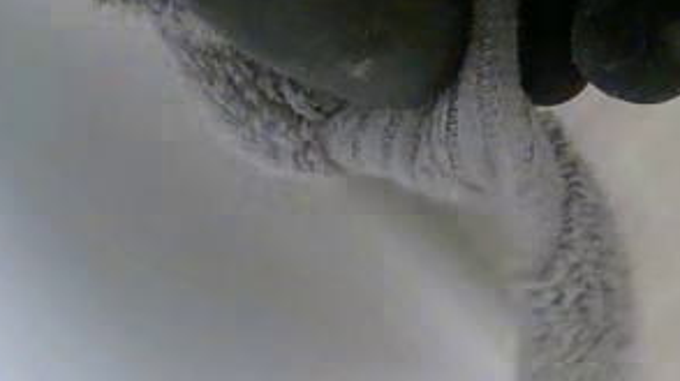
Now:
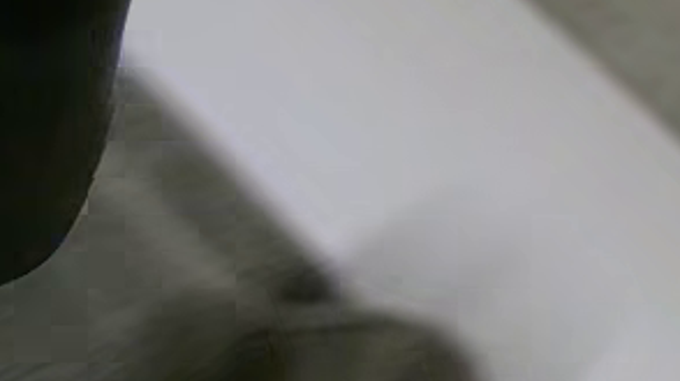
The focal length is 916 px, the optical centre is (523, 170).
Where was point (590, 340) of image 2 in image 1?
out of view
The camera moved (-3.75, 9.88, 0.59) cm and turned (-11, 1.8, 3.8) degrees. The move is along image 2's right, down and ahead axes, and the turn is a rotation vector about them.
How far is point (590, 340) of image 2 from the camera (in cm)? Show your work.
Match in image 1: out of view, so can't triangulate
Depth by eye ≈ 43.4 cm
